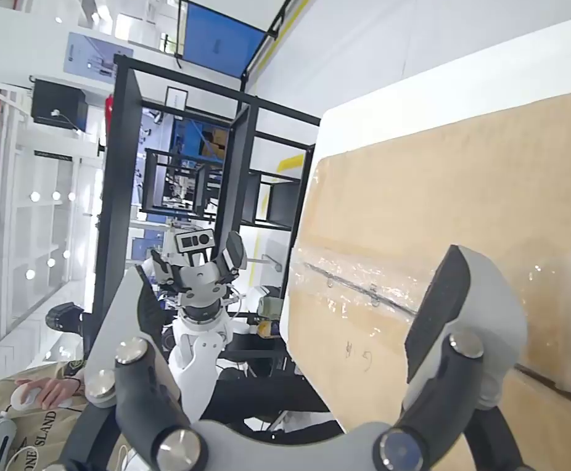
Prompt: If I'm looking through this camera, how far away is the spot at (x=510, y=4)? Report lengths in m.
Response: The spot at (x=510, y=4) sits 0.88 m from the camera.

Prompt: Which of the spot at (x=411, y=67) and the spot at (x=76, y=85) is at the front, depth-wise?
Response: Looking at the spot at (x=411, y=67) and the spot at (x=76, y=85), the camera sits closer to the spot at (x=411, y=67).

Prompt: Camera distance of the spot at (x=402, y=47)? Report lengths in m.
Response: The spot at (x=402, y=47) appears at a camera distance of 1.34 m.

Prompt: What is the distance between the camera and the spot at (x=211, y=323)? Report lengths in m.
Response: The camera sees the spot at (x=211, y=323) at a depth of 0.53 m.

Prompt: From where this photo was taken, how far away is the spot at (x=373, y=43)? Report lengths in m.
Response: The spot at (x=373, y=43) is at a depth of 1.56 m.

